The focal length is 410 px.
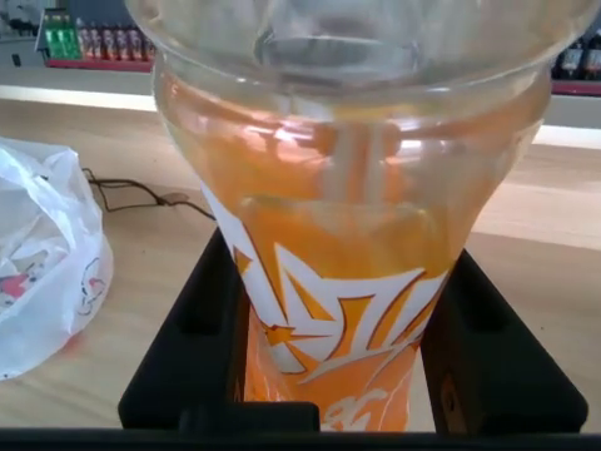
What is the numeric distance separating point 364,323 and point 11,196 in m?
0.59

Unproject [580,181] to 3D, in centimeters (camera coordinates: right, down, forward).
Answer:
(30.7, -4.9, 45.0)

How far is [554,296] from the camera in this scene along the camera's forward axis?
42.2 cm

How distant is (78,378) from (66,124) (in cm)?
47.4

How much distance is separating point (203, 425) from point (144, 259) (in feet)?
1.53

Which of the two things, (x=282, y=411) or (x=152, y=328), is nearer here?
(x=282, y=411)

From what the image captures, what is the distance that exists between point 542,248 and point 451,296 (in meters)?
0.48

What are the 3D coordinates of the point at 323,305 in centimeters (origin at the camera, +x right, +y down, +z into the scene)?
(0.4, 1.5, 7.8)

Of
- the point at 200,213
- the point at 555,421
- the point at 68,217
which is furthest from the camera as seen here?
the point at 200,213

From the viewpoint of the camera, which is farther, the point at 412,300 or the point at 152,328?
the point at 152,328

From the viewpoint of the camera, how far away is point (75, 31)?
1944 mm

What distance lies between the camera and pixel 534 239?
0.50 metres

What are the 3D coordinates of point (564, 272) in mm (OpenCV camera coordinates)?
(292, 52, 454)

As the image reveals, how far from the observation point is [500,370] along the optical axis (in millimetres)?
71

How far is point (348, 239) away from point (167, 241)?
495mm

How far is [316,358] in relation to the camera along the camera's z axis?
9.0 cm

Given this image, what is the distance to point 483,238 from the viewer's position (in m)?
0.51

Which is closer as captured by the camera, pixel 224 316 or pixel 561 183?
pixel 224 316

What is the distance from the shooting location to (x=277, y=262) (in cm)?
7.5

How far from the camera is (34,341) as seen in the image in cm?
35.4

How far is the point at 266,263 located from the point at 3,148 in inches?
19.45

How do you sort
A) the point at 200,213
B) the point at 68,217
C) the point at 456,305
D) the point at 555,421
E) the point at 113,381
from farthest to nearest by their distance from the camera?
the point at 200,213, the point at 68,217, the point at 113,381, the point at 456,305, the point at 555,421

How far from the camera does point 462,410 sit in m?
0.07
